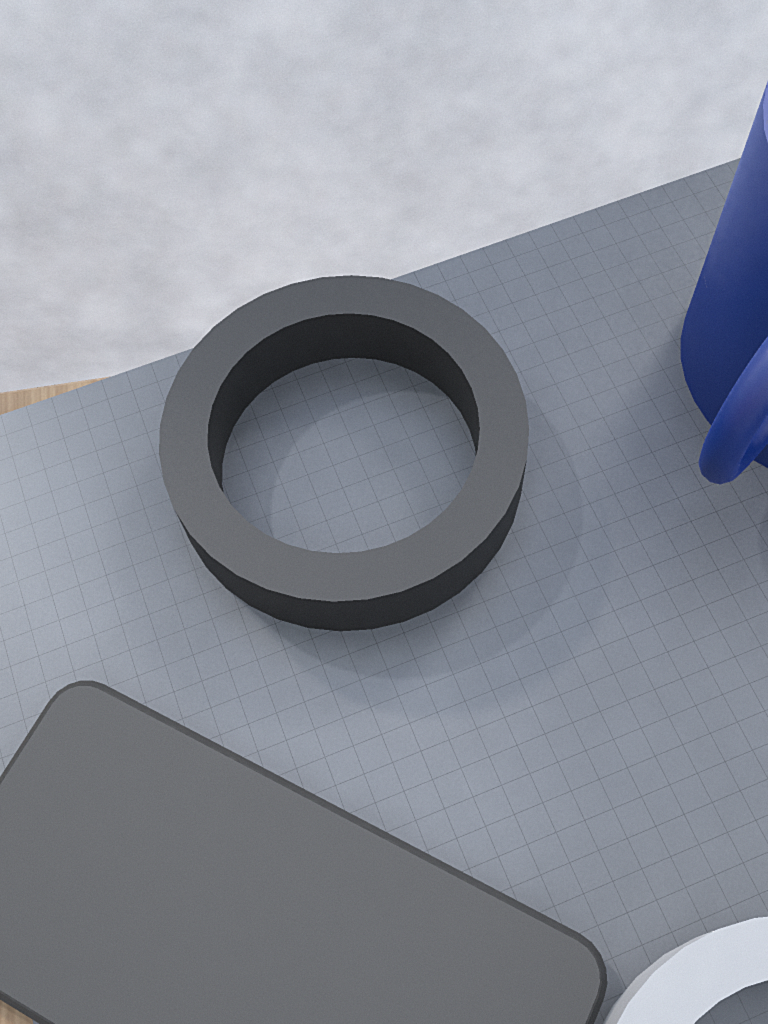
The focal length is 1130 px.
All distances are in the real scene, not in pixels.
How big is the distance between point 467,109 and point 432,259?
145 millimetres

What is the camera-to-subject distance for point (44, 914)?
28.0cm

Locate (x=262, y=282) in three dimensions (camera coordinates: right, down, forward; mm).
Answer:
(-88, -167, 823)

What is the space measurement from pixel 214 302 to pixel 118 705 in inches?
22.67

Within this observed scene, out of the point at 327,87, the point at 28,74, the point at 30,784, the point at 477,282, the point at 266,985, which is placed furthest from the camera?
the point at 327,87

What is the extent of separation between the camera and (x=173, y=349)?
2.895 ft

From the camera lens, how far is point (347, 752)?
0.30m

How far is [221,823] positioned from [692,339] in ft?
0.63

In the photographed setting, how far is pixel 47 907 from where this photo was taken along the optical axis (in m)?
0.28

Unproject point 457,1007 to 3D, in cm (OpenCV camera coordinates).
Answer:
(1.7, 11.7, 26.7)

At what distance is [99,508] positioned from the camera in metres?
0.34

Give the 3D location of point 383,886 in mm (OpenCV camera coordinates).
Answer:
(0, 92, 279)

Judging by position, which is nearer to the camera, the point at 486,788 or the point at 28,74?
the point at 486,788

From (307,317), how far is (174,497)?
0.221ft

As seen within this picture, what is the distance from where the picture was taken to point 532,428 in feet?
1.12

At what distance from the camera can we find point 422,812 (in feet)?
0.97

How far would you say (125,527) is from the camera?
332 mm

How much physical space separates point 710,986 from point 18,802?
0.17 m

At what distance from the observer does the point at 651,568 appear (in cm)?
32.0

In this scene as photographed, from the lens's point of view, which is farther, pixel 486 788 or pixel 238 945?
pixel 486 788

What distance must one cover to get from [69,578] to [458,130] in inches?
19.13

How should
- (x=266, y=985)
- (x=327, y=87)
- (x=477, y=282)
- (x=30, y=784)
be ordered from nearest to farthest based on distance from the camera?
(x=266, y=985) → (x=30, y=784) → (x=477, y=282) → (x=327, y=87)

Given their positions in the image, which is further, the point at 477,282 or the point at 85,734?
the point at 477,282
